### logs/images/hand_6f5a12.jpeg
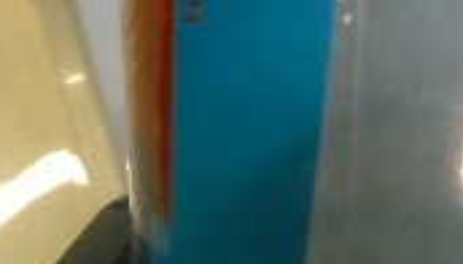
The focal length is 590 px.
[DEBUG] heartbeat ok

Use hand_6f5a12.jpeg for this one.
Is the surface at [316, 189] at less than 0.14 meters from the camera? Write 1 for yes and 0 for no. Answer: 1
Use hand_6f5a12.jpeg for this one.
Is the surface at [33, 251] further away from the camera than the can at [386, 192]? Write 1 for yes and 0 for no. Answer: 1
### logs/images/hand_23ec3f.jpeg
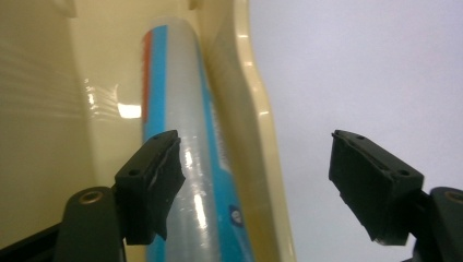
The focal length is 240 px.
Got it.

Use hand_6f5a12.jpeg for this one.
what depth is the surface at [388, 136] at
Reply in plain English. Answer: That's 0.059 meters.
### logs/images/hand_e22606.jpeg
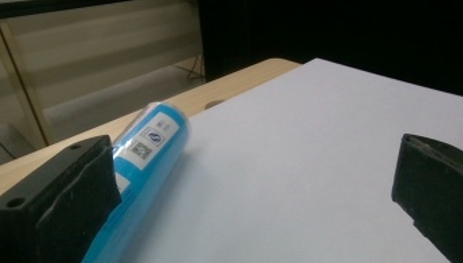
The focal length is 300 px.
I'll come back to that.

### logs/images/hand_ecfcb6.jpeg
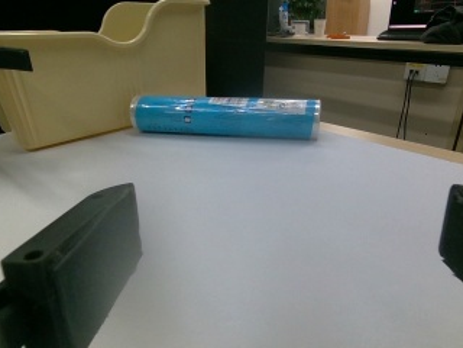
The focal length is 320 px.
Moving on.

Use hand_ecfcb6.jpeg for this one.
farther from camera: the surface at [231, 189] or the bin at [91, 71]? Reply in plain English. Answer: The bin at [91, 71], by depth.
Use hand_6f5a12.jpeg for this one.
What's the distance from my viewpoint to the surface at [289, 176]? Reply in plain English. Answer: Estimated at 0.060 meters.
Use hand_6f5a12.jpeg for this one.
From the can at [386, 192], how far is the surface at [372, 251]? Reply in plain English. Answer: That's roughly 0.006 meters.
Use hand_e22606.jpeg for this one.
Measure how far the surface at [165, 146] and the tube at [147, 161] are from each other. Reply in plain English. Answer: Roughly 0.029 meters.
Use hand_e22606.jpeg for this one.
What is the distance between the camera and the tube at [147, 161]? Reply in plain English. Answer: The depth is 0.243 meters.
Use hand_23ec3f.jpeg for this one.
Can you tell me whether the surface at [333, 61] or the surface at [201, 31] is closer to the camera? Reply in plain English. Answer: The surface at [201, 31] is nearer the lens.
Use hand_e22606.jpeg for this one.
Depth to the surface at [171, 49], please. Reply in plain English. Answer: It's 1.751 meters away.
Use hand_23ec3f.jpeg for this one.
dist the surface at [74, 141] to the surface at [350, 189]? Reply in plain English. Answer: It comes to 0.255 meters.
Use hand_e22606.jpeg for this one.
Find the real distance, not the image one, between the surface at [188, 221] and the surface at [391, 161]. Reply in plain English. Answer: Around 0.224 meters.
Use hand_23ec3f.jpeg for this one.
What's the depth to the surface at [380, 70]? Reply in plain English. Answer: It's 0.337 meters away.
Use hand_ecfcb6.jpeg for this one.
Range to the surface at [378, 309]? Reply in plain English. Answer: I'd estimate 0.196 meters.
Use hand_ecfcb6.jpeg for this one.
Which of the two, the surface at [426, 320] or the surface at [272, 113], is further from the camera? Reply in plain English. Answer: The surface at [272, 113], I'd say.
